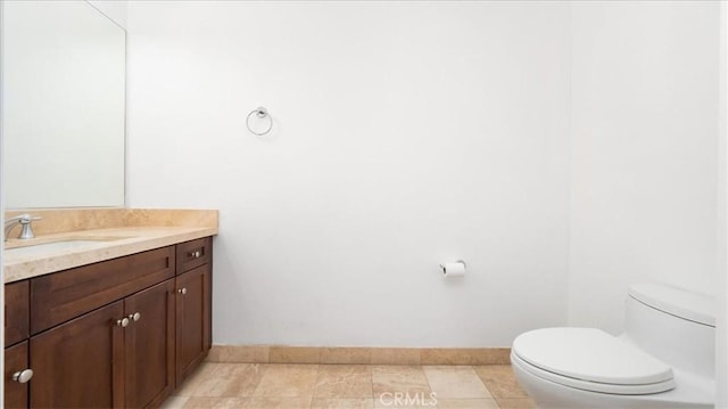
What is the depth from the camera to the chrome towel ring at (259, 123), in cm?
218.2
